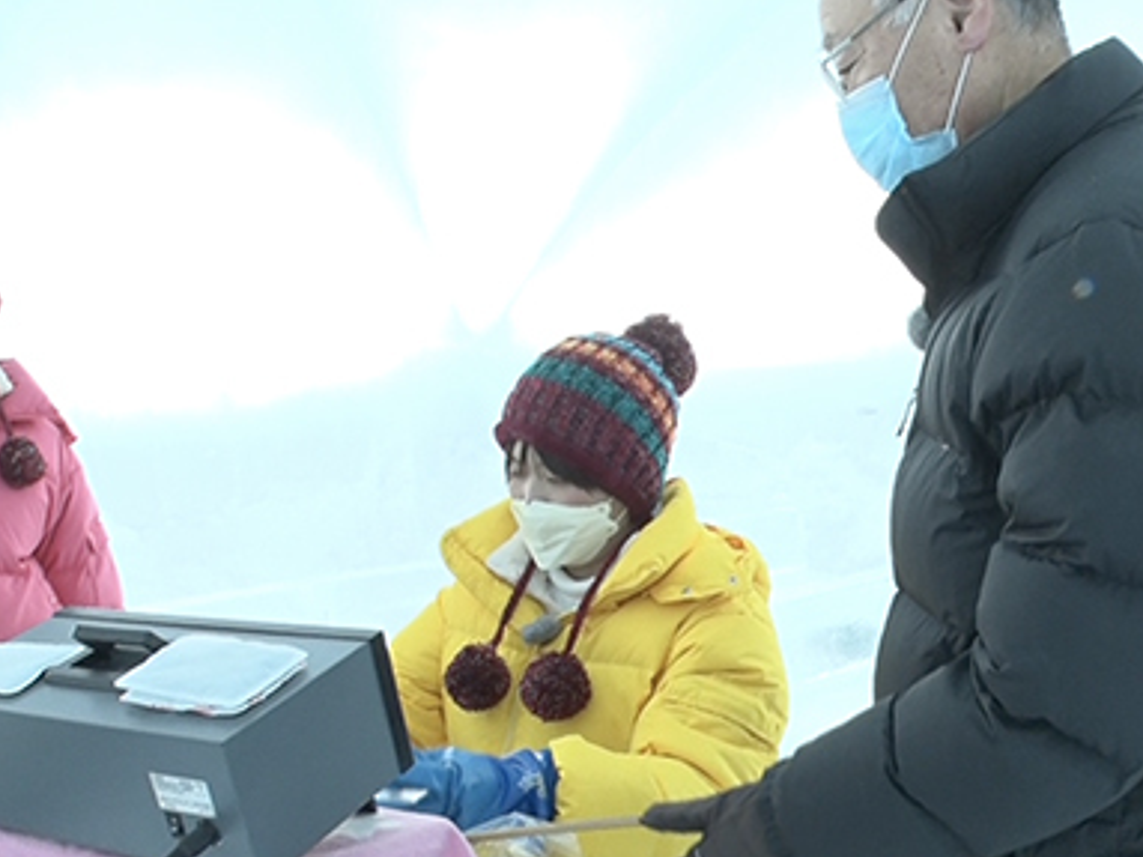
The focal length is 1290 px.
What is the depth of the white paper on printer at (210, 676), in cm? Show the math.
Endpoints: (115, 686), (307, 653)
Real span ≈ 12.2 cm
Span in pixels = sqrt((307 - 115)^2 + (686 - 653)^2) = 195 px
Distance = focal length * real span / span in pixels = 1290 * 12.2 / 195 = 80.7 cm
